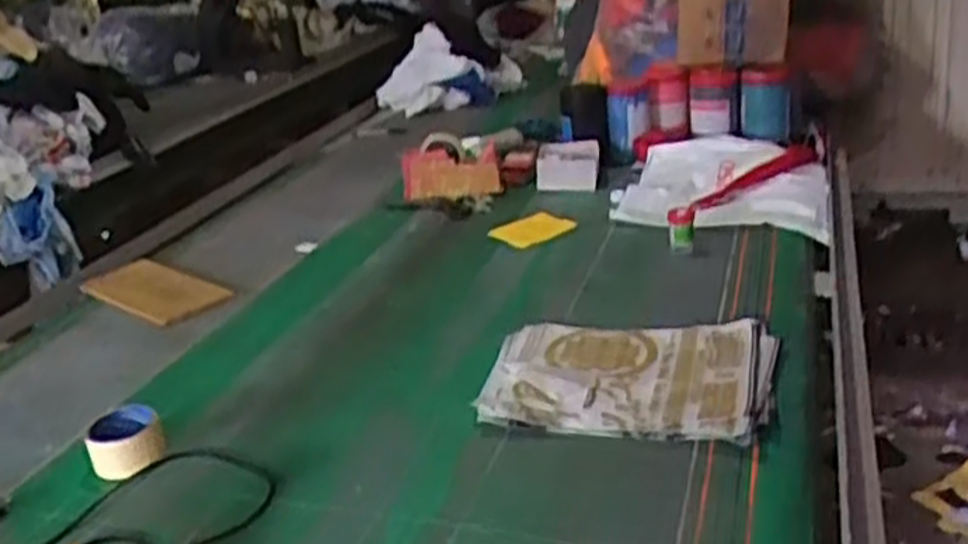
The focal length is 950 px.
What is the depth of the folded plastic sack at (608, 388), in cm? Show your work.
Edges: (491, 369), (773, 385)
Real size ≈ 35.2 cm
Size in the image = √((773 - 491)² + (385 - 369)²) = 282 px
Depth = focal length × real size / size in the image = 950 × 35.2 / 282 = 118.6 cm
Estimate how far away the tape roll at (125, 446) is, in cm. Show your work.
Edges: (88, 454), (163, 429)
Real size ≈ 9.5 cm
Size in the image = √((163 - 88)² + (454 - 429)²) = 79 px
Depth = focal length × real size / size in the image = 950 × 9.5 / 79 = 114.2 cm
